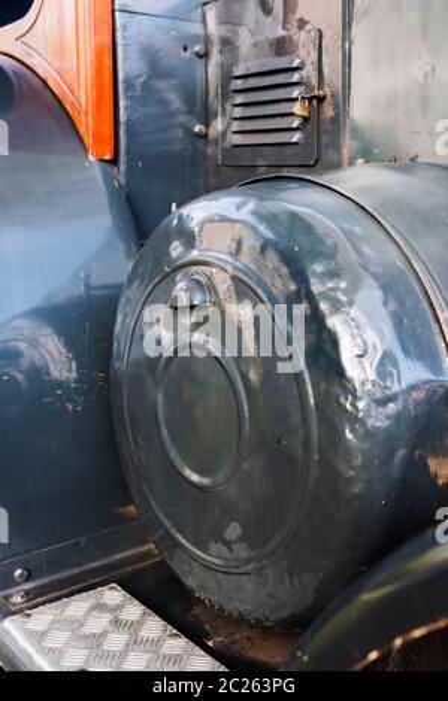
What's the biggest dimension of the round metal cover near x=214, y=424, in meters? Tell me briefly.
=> It's about 0.49 m long.
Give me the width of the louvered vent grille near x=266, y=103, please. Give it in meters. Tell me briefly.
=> About 0.15 m across.
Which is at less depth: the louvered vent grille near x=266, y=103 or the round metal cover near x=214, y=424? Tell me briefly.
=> Going with the round metal cover.
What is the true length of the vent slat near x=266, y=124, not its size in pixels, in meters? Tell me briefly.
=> Around 0.14 m, longest side.
